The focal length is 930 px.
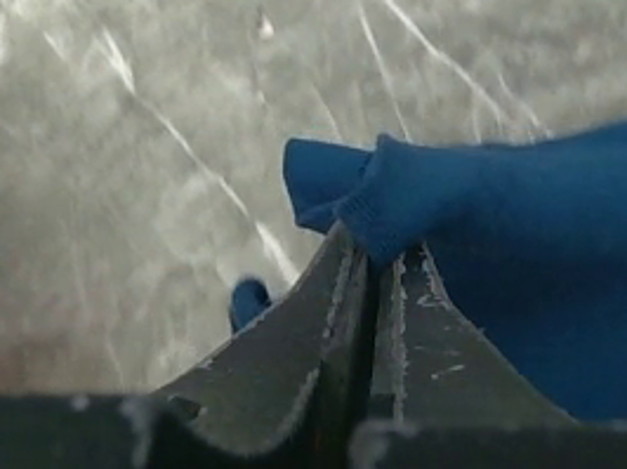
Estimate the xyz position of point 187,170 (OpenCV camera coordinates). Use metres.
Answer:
(-0.047, -0.025, 0.358)

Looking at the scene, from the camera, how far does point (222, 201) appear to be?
1.154 ft

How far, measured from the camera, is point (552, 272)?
1.003 feet

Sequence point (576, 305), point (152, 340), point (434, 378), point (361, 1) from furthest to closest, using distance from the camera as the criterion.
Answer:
point (361, 1) → point (152, 340) → point (576, 305) → point (434, 378)

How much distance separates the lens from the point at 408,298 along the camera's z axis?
0.11 meters

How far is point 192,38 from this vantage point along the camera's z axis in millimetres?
376

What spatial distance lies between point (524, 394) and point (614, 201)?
0.785ft

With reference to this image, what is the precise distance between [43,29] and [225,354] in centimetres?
32.6

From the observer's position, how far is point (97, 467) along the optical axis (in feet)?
0.12

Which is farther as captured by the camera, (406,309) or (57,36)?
(57,36)

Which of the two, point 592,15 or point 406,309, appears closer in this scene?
point 406,309

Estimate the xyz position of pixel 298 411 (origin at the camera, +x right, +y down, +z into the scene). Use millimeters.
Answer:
(-1, 14, 78)

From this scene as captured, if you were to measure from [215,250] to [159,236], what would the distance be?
0.073ft

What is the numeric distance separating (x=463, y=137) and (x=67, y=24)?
0.17 meters

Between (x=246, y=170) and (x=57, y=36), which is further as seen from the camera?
(x=57, y=36)

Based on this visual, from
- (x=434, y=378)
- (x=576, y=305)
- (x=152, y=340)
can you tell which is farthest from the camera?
(x=152, y=340)

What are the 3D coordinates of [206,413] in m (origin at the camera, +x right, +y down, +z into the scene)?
(-0.008, 0.014, 0.078)

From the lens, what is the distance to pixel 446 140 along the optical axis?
1.131ft

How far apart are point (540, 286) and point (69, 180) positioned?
18.2cm

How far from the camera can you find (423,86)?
0.35m

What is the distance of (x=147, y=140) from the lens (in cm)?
36.5

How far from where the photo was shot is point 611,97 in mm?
340

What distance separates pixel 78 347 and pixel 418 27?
17.5 cm
